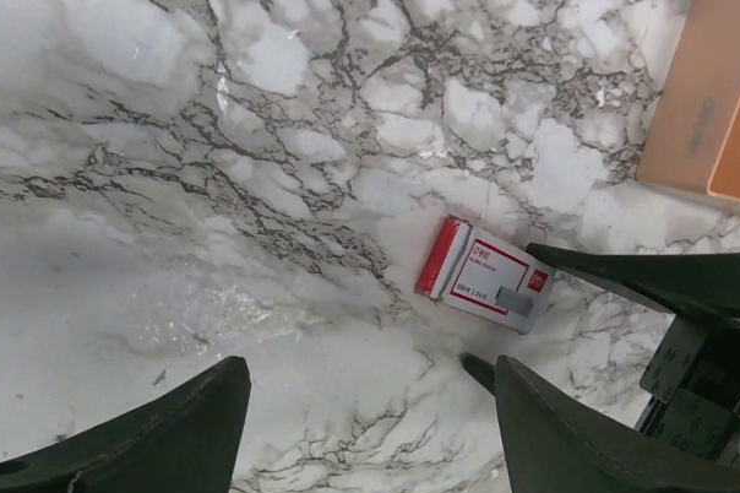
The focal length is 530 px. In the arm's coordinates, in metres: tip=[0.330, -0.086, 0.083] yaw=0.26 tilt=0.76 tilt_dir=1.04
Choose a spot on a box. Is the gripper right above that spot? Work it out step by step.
Box: at (483, 276)
Going straight down, the gripper lands at: (272, 295)
Error right in the image: about 0.093 m
Error up in the image: about -0.004 m
Image right, in the arm's axes = (cos(yaw), sin(yaw)) = (cos(0.26), sin(0.26)) = (0.966, 0.257)
Image up, in the arm's axes = (-sin(yaw), cos(yaw)) = (-0.257, 0.966)
Move = error right * image right + error up * image up = 0.093 * (0.966, 0.257) + (-0.004) * (-0.257, 0.966) = (0.091, 0.020) m
New position = tip + move = (0.330, -0.086) + (0.091, 0.020) = (0.421, -0.066) m
Length of the move = sqrt(0.091^2 + 0.020^2) = 0.093 m
Lined up (within 0.02 m)? 0.093 >= 0.02, so no
